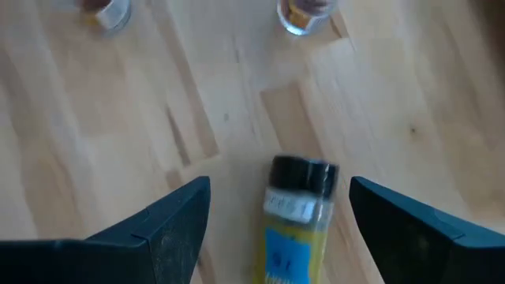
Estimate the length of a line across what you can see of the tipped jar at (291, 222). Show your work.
Real span ≈ 4.0 cm
Opposite edges: (262, 218), (327, 227)
Apparent span = sqrt((327 - 262)^2 + (227 - 218)^2) = 66 px
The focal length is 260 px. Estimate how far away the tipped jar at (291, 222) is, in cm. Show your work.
Depth = focal length * real span / apparent span = 260 * 4.0 / 66 = 15.8 cm
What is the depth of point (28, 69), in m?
0.175
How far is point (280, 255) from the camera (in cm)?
14.8
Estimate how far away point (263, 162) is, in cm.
19.2
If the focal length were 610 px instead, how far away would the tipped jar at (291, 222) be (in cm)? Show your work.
Depth = focal length * real span / apparent span = 610 * 4.0 / 66 = 37.0 cm
